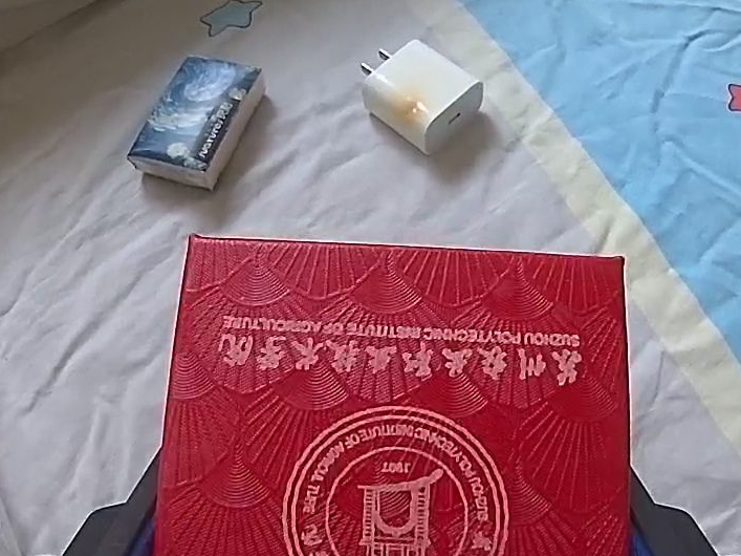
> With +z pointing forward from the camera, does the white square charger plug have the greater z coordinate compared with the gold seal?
Yes
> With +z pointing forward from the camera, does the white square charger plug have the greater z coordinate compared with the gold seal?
Yes
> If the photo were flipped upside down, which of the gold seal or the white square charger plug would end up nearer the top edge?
The gold seal
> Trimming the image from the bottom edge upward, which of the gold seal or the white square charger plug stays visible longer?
The white square charger plug
